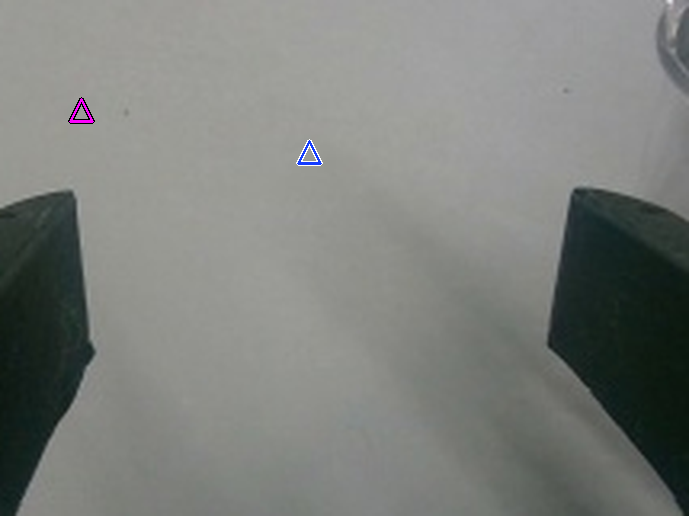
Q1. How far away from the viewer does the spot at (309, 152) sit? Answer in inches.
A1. 6.6 inches

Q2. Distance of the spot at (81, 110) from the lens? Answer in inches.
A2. 7.5 inches

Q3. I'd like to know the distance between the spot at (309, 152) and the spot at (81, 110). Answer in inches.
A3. 2.8 inches

